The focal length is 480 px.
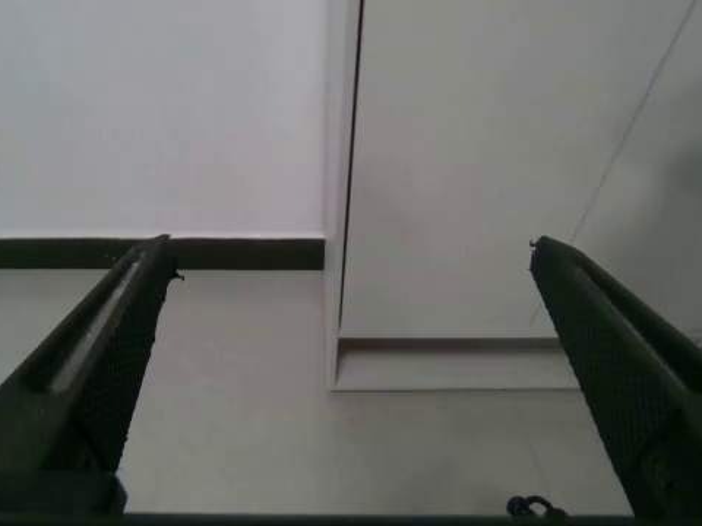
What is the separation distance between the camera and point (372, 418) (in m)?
0.63

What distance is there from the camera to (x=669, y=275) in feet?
1.75

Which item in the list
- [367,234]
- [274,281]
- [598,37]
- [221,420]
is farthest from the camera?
[274,281]

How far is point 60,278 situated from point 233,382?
14.13 inches

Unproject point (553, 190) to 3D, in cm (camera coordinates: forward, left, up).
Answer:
(44.8, -18.2, 6.6)

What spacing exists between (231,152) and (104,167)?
18.7cm

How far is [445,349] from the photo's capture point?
2.238 ft

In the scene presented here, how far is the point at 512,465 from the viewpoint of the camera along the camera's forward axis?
1.965 feet

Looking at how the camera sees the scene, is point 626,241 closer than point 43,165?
Yes

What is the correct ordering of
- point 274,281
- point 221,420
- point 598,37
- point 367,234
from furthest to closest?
point 274,281 → point 221,420 → point 367,234 → point 598,37

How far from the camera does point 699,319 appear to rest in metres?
0.59

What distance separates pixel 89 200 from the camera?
0.69 m

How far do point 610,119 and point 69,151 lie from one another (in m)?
0.65

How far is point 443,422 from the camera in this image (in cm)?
63.2

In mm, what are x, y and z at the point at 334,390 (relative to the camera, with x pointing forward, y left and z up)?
(650, 26, -174)

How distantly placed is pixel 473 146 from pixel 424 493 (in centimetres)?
40.0

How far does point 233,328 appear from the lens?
0.71 m

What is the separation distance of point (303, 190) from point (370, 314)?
0.26m

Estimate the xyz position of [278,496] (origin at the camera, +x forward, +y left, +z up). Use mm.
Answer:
(545, 86, -271)

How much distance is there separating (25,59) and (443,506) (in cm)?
73.7

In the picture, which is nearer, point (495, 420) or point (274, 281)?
point (495, 420)

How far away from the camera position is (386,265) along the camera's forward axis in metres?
0.49

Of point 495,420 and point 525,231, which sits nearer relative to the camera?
point 525,231
